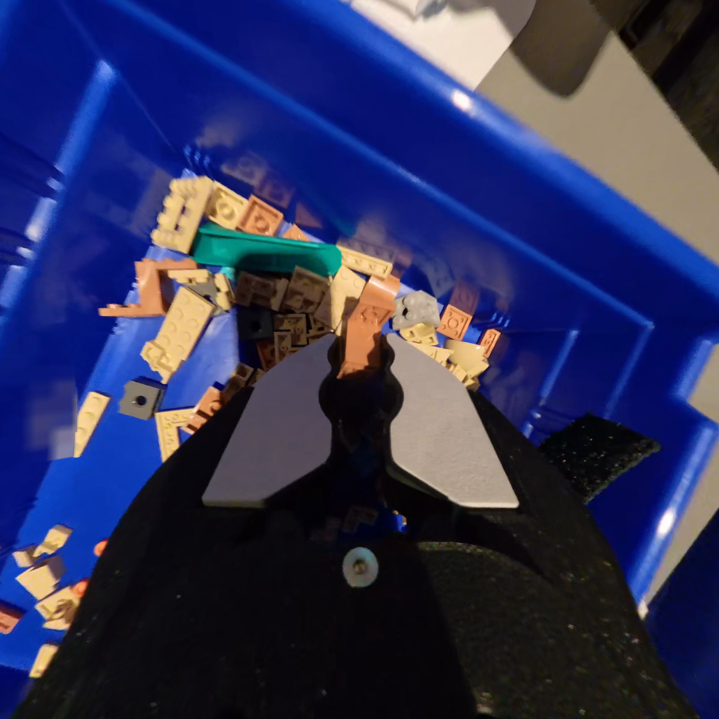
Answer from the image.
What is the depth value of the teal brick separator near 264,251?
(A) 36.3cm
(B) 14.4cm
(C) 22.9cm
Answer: B
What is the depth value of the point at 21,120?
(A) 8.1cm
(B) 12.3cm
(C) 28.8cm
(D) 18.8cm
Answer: A
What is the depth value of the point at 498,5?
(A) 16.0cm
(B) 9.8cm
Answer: A
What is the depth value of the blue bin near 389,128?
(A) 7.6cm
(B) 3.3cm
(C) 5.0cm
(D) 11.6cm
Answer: A
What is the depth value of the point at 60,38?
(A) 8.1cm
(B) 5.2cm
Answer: A
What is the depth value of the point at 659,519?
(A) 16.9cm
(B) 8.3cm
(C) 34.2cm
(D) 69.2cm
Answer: B
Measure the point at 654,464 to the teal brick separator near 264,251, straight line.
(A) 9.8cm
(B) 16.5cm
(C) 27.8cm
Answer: B
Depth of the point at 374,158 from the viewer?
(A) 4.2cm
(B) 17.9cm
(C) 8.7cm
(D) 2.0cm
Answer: C
